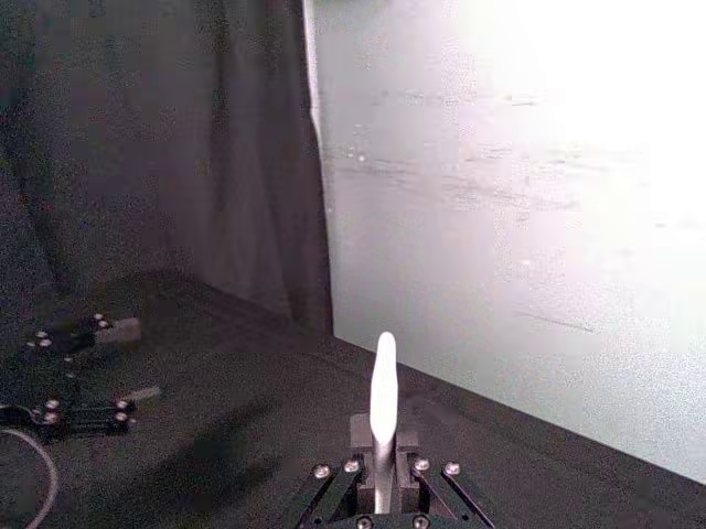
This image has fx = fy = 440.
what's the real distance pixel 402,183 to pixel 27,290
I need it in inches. ~25.1 inches
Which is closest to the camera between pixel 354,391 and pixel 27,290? pixel 354,391
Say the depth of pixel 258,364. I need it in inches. ~20.6 inches
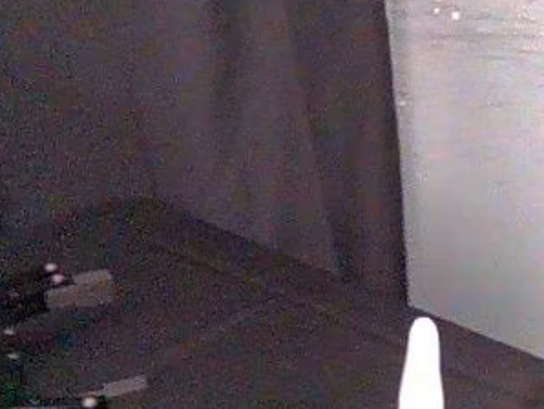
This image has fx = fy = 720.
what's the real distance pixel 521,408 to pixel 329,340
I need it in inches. ~6.2 inches
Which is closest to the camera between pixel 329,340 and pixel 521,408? pixel 521,408
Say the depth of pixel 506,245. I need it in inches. ~33.6 inches
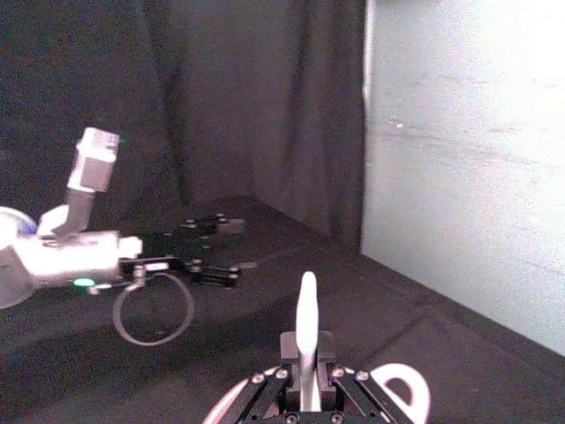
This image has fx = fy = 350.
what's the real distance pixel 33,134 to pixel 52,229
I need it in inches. ~18.2 inches
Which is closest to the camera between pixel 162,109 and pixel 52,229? pixel 52,229
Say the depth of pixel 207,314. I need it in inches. ~19.0 inches
